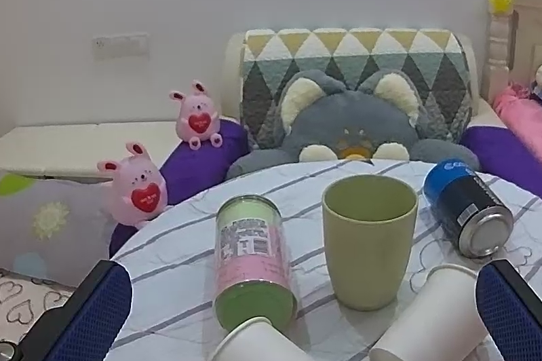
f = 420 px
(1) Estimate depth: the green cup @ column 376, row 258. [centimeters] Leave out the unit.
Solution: 31.5
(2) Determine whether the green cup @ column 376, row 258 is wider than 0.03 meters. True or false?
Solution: True.
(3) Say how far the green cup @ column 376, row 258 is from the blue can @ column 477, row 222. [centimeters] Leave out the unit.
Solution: 13.0
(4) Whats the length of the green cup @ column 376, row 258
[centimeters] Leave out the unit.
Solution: 12.0
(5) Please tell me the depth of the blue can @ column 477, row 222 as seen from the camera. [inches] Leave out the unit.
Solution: 14.8
